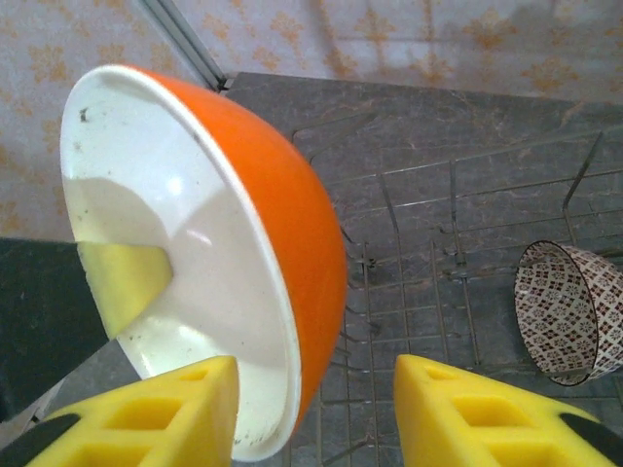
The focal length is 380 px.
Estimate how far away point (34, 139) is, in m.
0.520
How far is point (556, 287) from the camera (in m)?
0.356
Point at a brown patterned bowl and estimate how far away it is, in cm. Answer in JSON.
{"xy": [565, 311], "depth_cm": 35.2}
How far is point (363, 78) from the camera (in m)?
0.595
